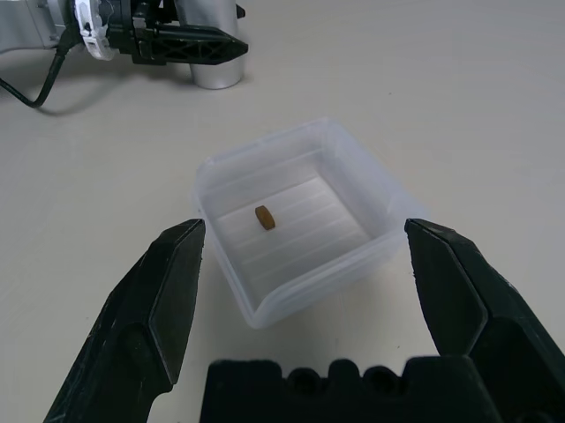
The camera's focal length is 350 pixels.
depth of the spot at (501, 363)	7.5 centimeters
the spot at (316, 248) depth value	20.6 centimeters
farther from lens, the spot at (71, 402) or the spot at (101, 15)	the spot at (101, 15)
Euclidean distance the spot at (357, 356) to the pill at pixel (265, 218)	9.3 centimeters
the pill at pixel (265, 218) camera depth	21.4 centimeters
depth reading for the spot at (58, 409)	6.2 centimeters
